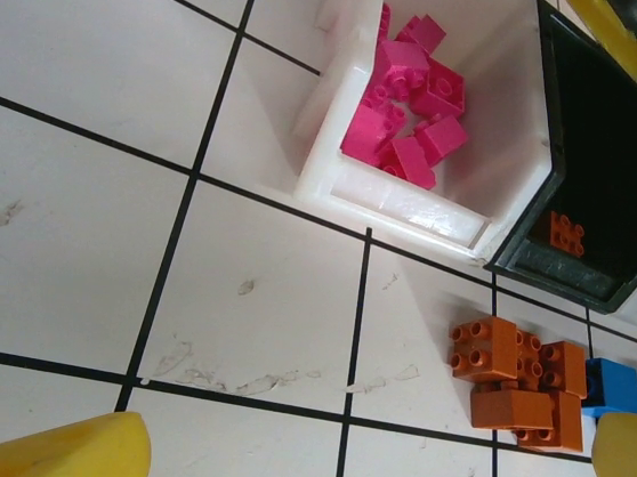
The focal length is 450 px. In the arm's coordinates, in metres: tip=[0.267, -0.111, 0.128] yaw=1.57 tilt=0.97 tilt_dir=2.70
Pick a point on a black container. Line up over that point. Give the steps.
Black container: at (594, 164)
Going straight down, the gripper lands at: (215, 440)
Error right in the picture ~ 0.256 m
Error up in the picture ~ 0.205 m
Picture right, in the arm's axes = (cos(yaw), sin(yaw)) = (cos(1.57), sin(1.57)) = (0.001, 1.000)
Picture up, in the arm's axes = (-sin(yaw), cos(yaw)) = (-1.000, 0.001)
Move = error right * picture right + error up * picture up = 0.256 * (0.001, 1.000) + 0.205 * (-1.000, 0.001) = (-0.205, 0.256) m
Target = tip + move = (0.267, -0.111) + (-0.205, 0.256) = (0.062, 0.145) m
Distance to move = sqrt((-0.205)**2 + 0.256**2) = 0.328 m
Lined up already (within 0.02 m)? 0.328 >= 0.02, so no
